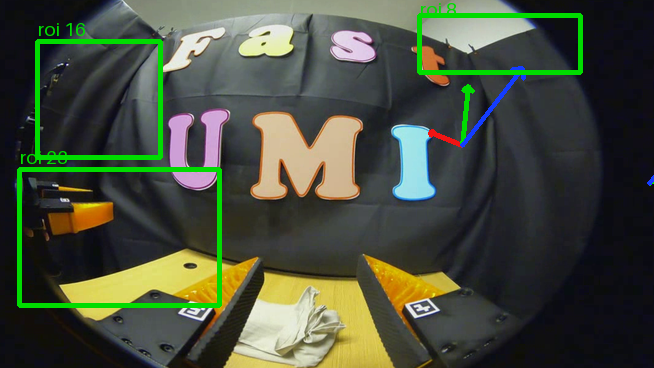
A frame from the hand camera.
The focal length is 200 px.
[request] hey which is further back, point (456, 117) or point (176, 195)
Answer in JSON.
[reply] {"result": "point (456, 117)"}
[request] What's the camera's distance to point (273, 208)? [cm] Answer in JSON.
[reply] {"result_cm": 55.6}
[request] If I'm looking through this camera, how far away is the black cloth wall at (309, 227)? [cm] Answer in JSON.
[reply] {"result_cm": 57.3}
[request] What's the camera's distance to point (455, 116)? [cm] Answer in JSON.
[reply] {"result_cm": 63.0}
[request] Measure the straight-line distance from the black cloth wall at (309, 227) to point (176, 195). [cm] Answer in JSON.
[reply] {"result_cm": 45.2}
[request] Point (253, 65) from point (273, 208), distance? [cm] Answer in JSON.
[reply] {"result_cm": 51.8}
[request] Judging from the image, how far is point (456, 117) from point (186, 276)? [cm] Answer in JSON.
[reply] {"result_cm": 122.5}
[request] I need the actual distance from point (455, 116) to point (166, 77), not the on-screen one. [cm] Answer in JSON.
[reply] {"result_cm": 110.9}
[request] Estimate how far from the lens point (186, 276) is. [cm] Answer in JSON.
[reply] {"result_cm": 48.7}
